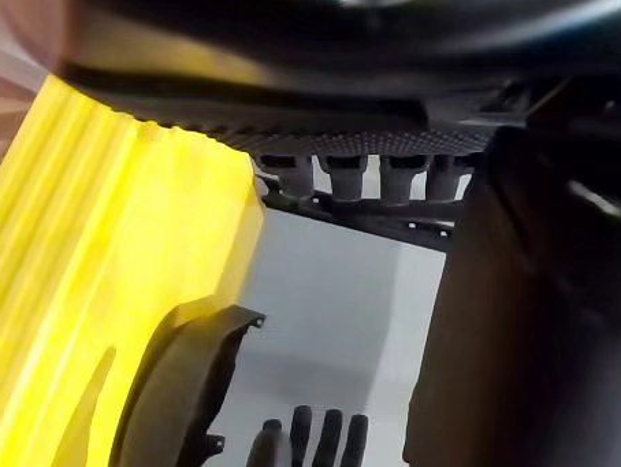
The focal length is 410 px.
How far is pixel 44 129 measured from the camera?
17.9 centimetres

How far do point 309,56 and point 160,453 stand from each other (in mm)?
277

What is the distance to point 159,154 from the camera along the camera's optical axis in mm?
229

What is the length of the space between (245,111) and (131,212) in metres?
0.170

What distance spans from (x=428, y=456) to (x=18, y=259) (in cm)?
16.8

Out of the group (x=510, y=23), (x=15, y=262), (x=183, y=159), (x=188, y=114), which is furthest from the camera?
(x=183, y=159)

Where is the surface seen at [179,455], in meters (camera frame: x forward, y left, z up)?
(0.262, 0.077, -0.133)

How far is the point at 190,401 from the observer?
274mm

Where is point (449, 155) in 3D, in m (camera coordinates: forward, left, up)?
(0.082, -0.029, 0.016)

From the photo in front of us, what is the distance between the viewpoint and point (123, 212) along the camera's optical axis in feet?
0.677

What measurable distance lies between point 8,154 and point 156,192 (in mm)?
69

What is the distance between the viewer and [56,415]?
0.194 meters

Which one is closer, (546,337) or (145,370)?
(546,337)

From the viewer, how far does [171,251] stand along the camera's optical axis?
284mm

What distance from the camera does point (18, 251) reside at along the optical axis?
0.173 m

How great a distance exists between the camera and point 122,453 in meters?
0.269

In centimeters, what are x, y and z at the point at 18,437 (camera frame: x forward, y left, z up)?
(17.3, 11.0, -7.7)

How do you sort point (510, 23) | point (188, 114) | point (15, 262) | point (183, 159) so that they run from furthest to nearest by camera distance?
point (183, 159)
point (15, 262)
point (188, 114)
point (510, 23)

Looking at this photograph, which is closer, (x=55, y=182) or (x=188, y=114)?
(x=188, y=114)

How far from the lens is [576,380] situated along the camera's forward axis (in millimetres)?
48

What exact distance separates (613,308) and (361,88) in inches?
1.62

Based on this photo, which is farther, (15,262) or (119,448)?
(119,448)
